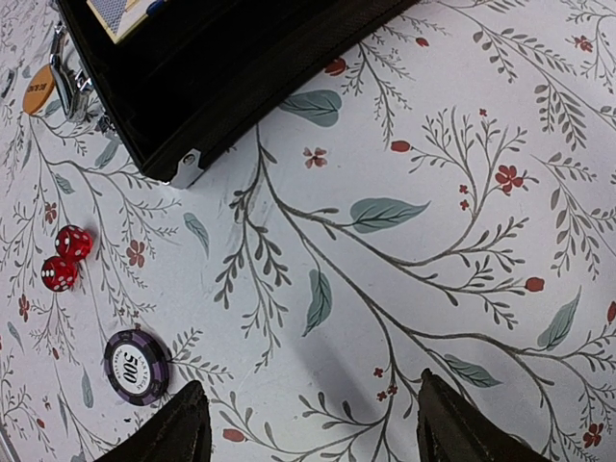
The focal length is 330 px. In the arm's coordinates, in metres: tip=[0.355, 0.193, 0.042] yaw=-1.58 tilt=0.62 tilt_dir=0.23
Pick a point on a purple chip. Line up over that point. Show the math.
Purple chip: pixel (137, 366)
Going straight down, the gripper lands at: (328, 368)
Offset right in the picture ≈ -0.094 m
Offset up in the picture ≈ -0.006 m
Picture right, in the arm's axes = (cos(yaw), sin(yaw)) = (cos(-1.58), sin(-1.58)) = (-0.009, -1.000)
Picture up, in the arm's axes = (-sin(yaw), cos(yaw)) = (1.000, -0.009)
Move = offset right × picture right + offset up × picture up = -0.094 × (-0.009, -1.000) + (-0.006) × (1.000, -0.009) = (-0.005, 0.094) m
Goal = tip + move = (0.355, 0.193) + (-0.005, 0.094) = (0.350, 0.287) m
Distance to move = √((-0.005)² + 0.094²) = 0.094 m
Lined up to begin with (within 0.02 m)? 0.094 ≥ 0.02, so no
